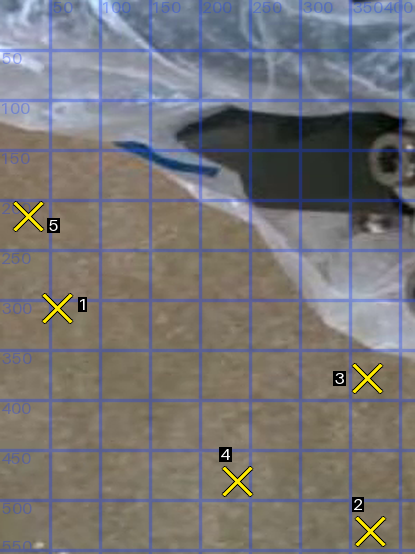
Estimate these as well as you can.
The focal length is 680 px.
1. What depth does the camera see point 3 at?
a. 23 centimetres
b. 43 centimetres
b.
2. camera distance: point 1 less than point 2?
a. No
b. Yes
a.
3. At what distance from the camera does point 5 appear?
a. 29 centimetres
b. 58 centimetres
b.
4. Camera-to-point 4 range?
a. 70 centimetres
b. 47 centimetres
b.
